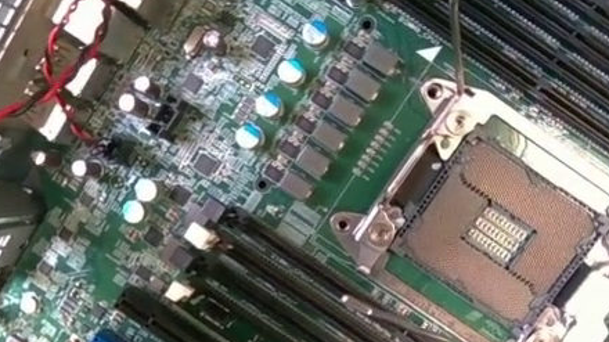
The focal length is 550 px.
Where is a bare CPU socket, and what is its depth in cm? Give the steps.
Position in the image: (497, 226)
Opposite edges: (430, 187), (567, 278)
Span in pixels = √((567 - 430)² + (278 - 187)²) = 164 px
Real span ≈ 5.9 cm
Depth = focal length × real span / span in pixels = 550 × 5.9 / 164 = 19.8 cm
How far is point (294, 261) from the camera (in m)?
0.196
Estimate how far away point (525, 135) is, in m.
0.190
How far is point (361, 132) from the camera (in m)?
0.194
